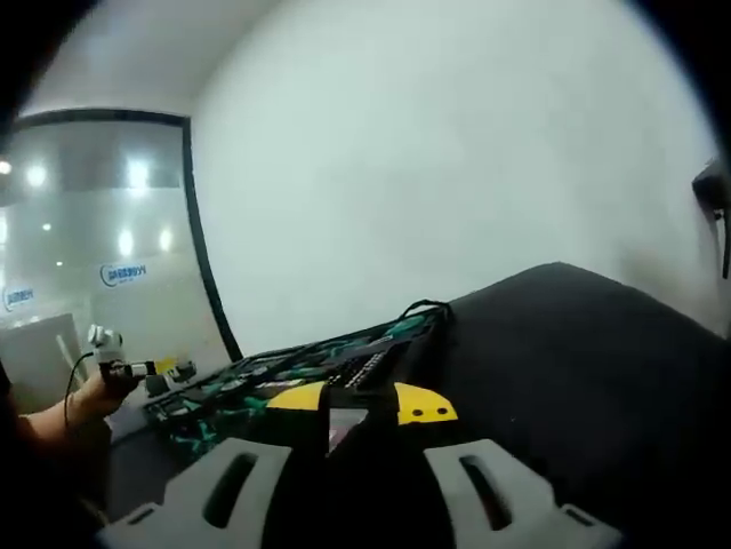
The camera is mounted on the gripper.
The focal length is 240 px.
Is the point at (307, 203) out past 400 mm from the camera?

yes

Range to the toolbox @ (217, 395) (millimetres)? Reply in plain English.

Estimated at 299 mm.

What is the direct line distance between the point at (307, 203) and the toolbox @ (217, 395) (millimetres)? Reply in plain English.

Around 570 mm.

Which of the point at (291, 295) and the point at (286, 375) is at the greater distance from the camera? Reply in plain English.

The point at (291, 295) is the more distant one.

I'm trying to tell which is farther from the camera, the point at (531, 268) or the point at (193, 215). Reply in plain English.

That's the point at (193, 215).

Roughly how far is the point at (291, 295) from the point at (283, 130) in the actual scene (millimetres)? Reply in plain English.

I get 575 mm.

